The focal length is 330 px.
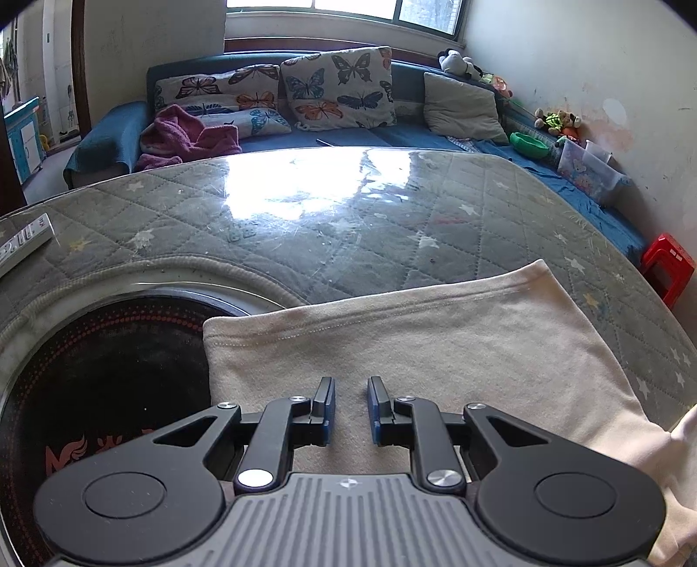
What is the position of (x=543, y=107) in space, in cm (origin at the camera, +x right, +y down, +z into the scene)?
(141.3, -146.4, 172.4)

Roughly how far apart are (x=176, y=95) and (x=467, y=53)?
8.208 ft

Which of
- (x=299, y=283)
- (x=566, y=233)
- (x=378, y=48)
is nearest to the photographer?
(x=299, y=283)

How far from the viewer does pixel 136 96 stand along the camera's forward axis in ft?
3.657

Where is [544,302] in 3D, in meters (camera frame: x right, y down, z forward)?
(0.163, -0.004, 0.237)

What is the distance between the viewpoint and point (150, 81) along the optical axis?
1055mm

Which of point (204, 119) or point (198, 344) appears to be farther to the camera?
point (204, 119)

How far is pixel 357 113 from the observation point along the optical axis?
1.483 metres

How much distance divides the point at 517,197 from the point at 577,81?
2132 millimetres

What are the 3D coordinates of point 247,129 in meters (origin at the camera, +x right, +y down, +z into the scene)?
(-0.441, -0.759, 1.184)

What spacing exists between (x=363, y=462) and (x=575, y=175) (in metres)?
2.087

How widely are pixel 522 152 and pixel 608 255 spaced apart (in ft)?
5.649

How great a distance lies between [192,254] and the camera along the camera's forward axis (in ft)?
0.757

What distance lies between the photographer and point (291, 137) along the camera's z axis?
127.5 cm

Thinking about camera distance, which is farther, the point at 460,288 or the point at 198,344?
the point at 460,288

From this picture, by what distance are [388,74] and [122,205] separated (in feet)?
5.656

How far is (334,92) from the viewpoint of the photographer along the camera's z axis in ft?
4.567

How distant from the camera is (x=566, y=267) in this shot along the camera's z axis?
11.70 inches

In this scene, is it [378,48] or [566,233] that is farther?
[378,48]

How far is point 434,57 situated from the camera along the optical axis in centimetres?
194.2

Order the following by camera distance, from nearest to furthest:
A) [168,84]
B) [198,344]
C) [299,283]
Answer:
[198,344], [299,283], [168,84]

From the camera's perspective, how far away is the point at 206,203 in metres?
0.279

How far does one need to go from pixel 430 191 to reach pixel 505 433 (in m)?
0.324
